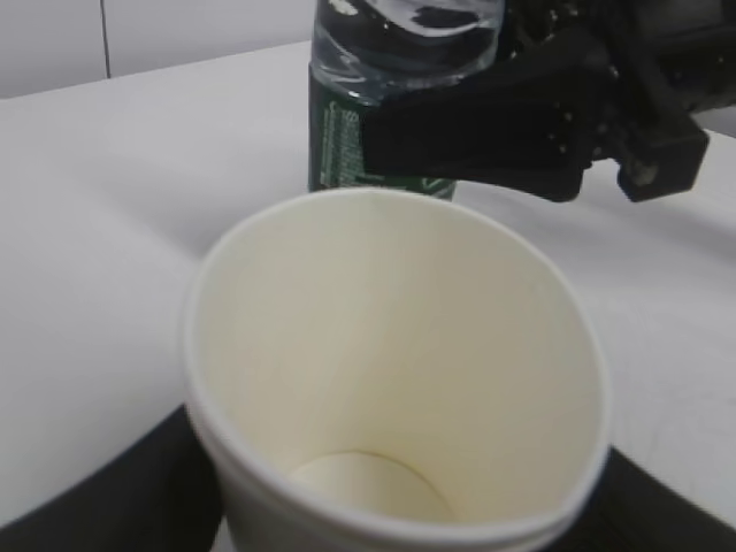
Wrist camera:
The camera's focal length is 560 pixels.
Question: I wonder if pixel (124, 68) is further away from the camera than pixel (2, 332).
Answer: Yes

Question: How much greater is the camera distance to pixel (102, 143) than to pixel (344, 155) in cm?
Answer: 11.8 centimeters

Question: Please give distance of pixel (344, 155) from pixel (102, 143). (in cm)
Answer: 18.8 centimeters

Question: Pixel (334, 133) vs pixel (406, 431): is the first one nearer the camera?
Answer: No

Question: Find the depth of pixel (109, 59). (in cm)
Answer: 42.4 centimeters

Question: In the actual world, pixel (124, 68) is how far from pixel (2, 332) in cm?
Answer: 29.9 centimeters

